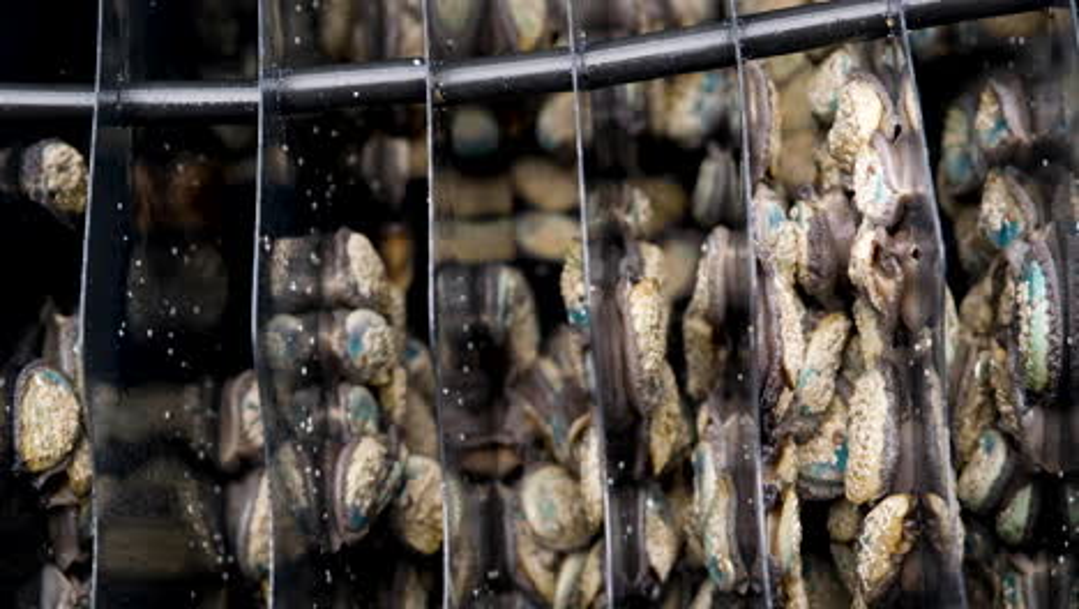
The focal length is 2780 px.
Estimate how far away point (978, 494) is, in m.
1.241
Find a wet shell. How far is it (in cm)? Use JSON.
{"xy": [1036, 324], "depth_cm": 118.5}
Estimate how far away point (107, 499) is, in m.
1.235
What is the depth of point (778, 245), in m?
1.220
